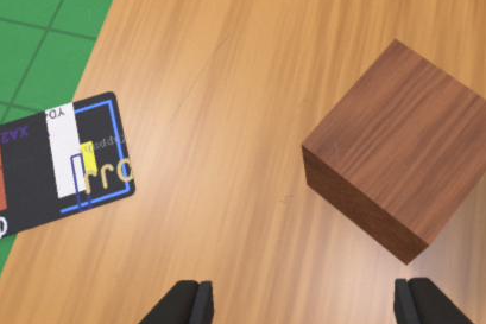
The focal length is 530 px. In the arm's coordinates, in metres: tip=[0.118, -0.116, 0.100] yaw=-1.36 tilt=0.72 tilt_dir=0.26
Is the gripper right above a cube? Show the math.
Cube: pixel (404, 150)
Going straight down, the gripper lands at: (315, 312)
Gap right in the picture ≈ 0.033 m
Gap up in the picture ≈ 0.050 m
Picture right, in the arm's axes = (cos(yaw), sin(yaw)) = (cos(-1.36), sin(-1.36)) = (0.209, -0.978)
Picture up, in the arm's axes = (-sin(yaw), cos(yaw)) = (0.978, 0.209)
Move = gap right · picture right + gap up · picture up = 0.033 · (0.209, -0.978) + 0.050 · (0.978, 0.209) = (0.056, -0.022) m
New position = tip + move = (0.118, -0.116) + (0.056, -0.022) = (0.174, -0.138) m
Length of the move = √(0.056² + (-0.022)²) = 0.060 m
Lined up (within 0.02 m)? 0.060 ≥ 0.02, so no
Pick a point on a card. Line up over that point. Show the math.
Card: pixel (31, 172)
Going straight down, the gripper lands at: (315, 312)
Gap right in the picture ≈ -0.127 m
Gap up in the picture ≈ 0.062 m
Picture right, in the arm's axes = (cos(yaw), sin(yaw)) = (cos(-1.36), sin(-1.36)) = (0.209, -0.978)
Picture up, in the arm's axes = (-sin(yaw), cos(yaw)) = (0.978, 0.209)
Move = gap right · picture right + gap up · picture up = -0.127 · (0.209, -0.978) + 0.062 · (0.978, 0.209) = (0.034, 0.137) m
New position = tip + move = (0.118, -0.116) + (0.034, 0.137) = (0.152, 0.021) m
Length of the move = √(0.034² + 0.137²) = 0.141 m
Lined up before the move (within 0.02 m)? 0.141 ≥ 0.02, so no
